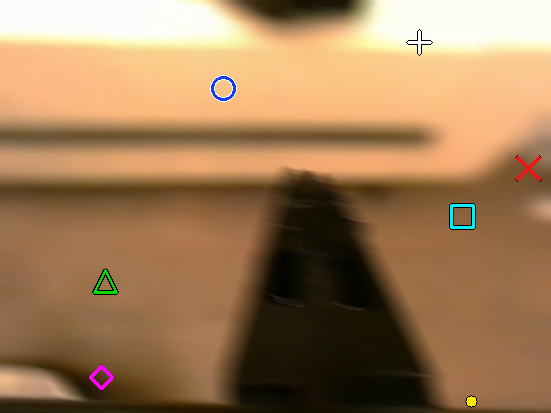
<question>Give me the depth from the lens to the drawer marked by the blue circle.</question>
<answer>17.0 inches</answer>
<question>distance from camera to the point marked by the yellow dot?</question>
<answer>24.7 inches</answer>
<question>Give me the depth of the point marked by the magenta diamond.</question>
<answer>24.5 inches</answer>
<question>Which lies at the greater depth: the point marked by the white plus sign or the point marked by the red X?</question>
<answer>the point marked by the red X</answer>
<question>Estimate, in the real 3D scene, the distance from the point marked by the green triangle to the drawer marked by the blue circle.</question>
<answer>18.1 inches</answer>
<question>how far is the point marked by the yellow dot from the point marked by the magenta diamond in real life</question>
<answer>24.0 inches</answer>
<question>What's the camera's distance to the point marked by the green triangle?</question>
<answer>27.5 inches</answer>
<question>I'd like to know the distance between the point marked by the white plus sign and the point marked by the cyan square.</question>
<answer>18.9 inches</answer>
